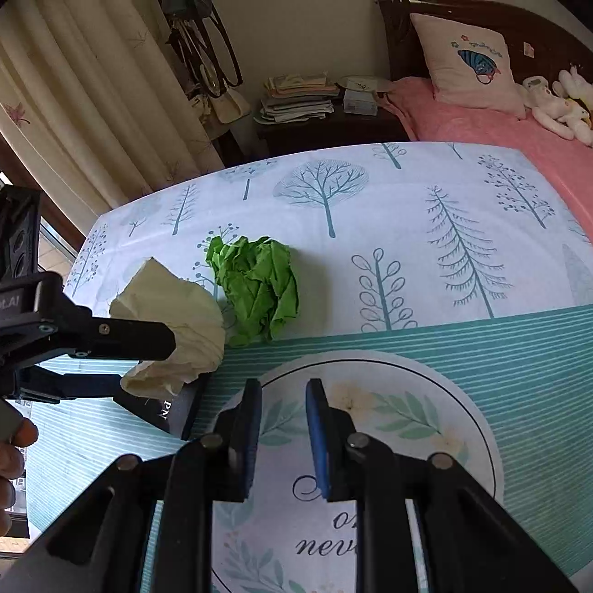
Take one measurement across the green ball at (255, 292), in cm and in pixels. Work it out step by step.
Real size ≈ 7.9 cm
Edge pixels: (243, 235), (266, 342)
Size in pixels = √((266 - 243)² + (342 - 235)²) = 109 px
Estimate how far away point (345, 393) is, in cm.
16.4
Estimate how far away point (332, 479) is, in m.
0.07
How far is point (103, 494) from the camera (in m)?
0.05
